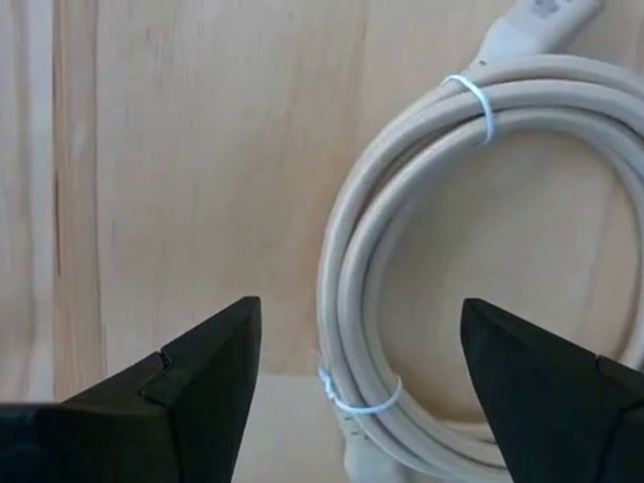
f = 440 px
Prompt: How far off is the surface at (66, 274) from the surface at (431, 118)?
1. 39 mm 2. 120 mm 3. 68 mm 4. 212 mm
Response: 2

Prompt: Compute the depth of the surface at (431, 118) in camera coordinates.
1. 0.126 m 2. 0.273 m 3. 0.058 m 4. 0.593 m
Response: 1

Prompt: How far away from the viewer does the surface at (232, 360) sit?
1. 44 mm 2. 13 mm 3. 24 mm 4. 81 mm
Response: 4

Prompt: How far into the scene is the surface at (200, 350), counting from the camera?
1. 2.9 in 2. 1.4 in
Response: 1

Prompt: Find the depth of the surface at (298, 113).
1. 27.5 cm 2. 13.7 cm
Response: 2

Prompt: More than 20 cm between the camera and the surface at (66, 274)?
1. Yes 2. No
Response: 2

